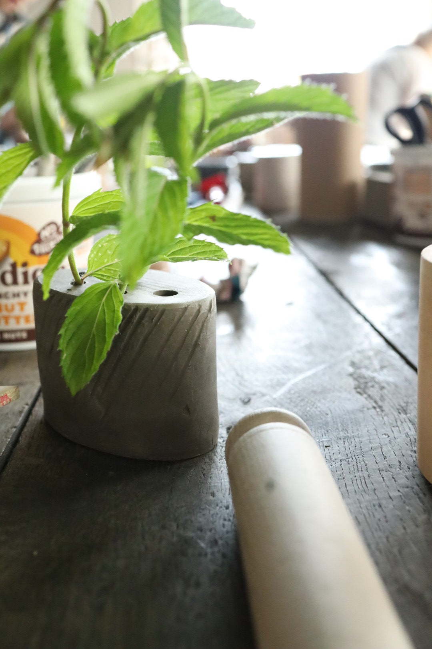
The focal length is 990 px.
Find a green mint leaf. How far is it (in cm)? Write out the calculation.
Pixel: (289, 103)
Opposite edges: (210, 124), (342, 98)
Size in the image = √((342 − 210)² + (124 − 98)²) = 135 px
True size ≈ 7.5 cm
Distance from the camera = focal length × true size / size in the image = 990 × 7.5 / 135 = 55.0 cm
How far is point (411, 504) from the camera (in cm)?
59.5
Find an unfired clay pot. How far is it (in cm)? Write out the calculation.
Pixel: (138, 371)
Opposite edges: (38, 278), (216, 442)
Size in the image = √((216 − 38)² + (442 − 278)²) = 242 px
True size ≈ 15.3 cm
Distance from the camera = focal length × true size / size in the image = 990 × 15.3 / 242 = 62.6 cm
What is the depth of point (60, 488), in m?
0.61
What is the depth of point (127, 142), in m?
0.53
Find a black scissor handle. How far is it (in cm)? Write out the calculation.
Pixel: (410, 122)
Opposite edges: (392, 110), (423, 142)
Size in the image = √((423 − 392)² + (142 − 110)²) = 45 px
True size ≈ 5.1 cm
Distance from the camera = focal length × true size / size in the image = 990 × 5.1 / 45 = 112.2 cm
